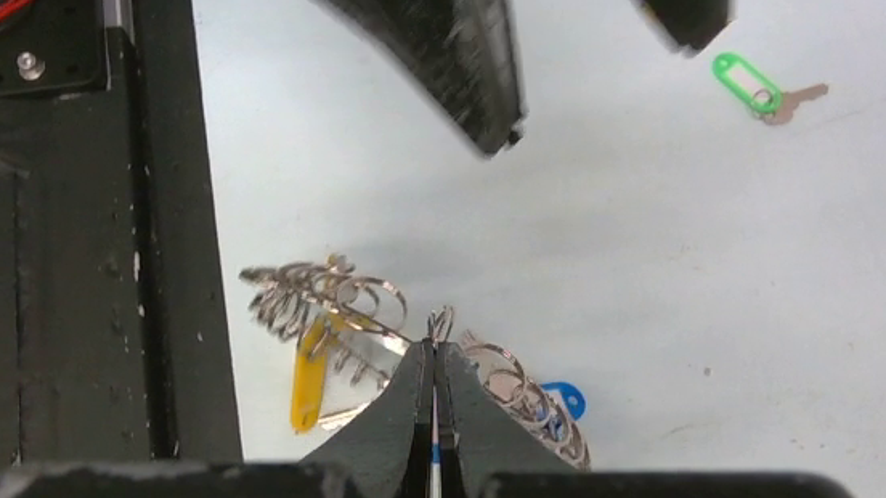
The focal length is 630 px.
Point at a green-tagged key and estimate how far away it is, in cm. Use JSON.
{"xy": [751, 87], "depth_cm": 39.1}
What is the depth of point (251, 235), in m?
0.343
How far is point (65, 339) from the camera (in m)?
0.316
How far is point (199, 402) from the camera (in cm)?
32.1
